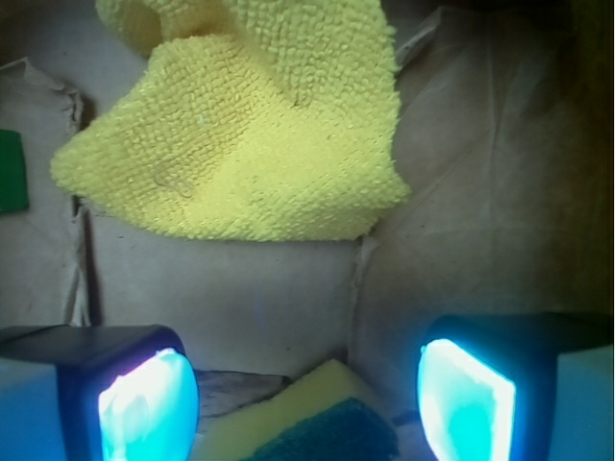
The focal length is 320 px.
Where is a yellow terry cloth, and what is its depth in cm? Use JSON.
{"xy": [259, 144], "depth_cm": 9.3}
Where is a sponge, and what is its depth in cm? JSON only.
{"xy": [327, 432], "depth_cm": 9.3}
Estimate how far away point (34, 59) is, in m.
0.107
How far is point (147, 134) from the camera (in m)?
0.082
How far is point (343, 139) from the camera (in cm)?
8.1
